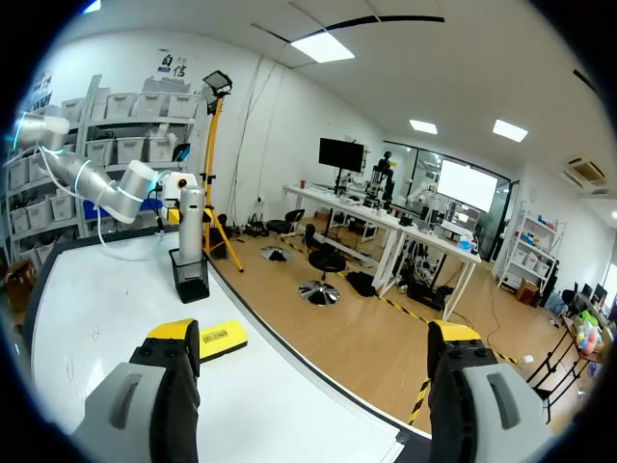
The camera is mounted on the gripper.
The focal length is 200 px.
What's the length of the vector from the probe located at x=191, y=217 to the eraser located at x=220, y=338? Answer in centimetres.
22 cm
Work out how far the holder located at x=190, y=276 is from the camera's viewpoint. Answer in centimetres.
36 cm
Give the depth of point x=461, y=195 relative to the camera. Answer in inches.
62 in
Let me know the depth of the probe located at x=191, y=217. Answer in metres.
0.33 m
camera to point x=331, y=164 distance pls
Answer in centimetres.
254 cm
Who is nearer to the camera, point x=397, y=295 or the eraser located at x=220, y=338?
the eraser located at x=220, y=338
